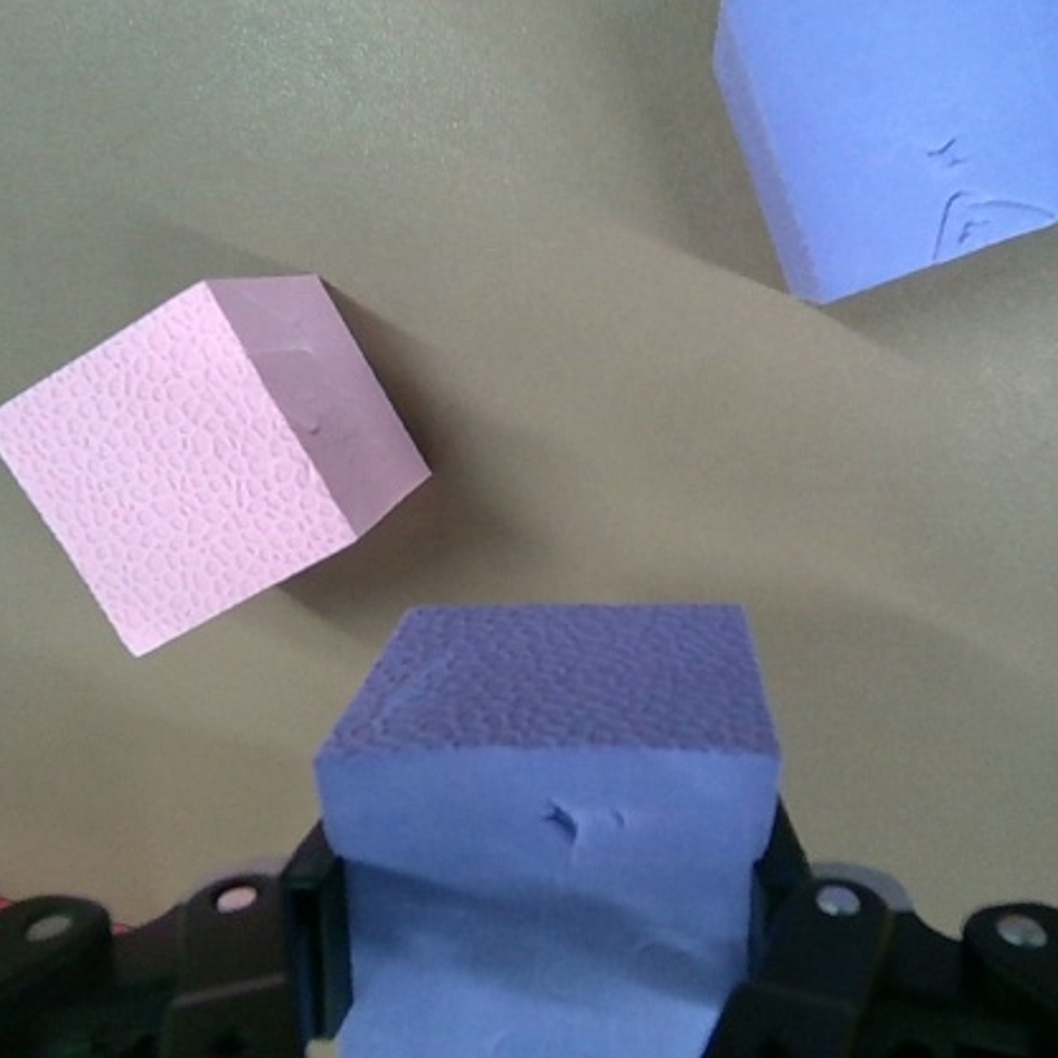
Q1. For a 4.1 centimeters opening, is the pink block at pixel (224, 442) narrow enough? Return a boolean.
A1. false

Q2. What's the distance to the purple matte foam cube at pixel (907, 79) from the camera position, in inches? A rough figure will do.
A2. 7 inches

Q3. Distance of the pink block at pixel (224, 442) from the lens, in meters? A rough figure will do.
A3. 0.20 meters

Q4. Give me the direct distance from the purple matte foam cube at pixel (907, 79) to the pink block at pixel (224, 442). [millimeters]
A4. 151 millimeters

